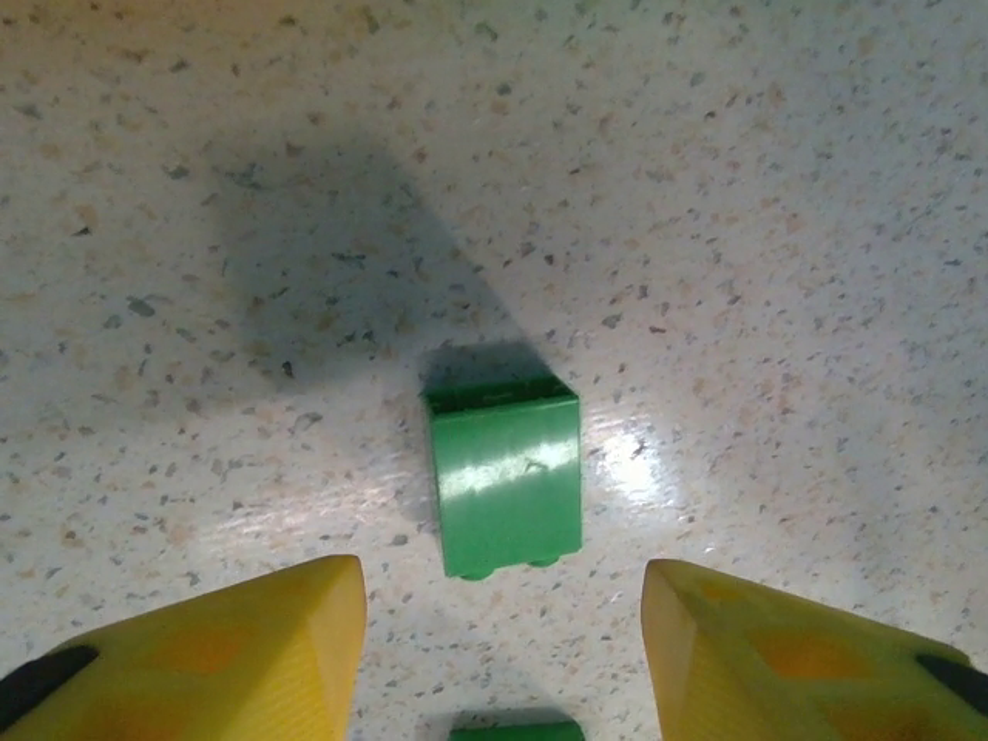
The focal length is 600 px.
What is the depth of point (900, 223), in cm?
14.9
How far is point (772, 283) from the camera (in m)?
0.146
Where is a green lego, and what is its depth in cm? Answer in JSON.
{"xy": [507, 479], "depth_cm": 12.6}
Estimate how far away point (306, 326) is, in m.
0.123
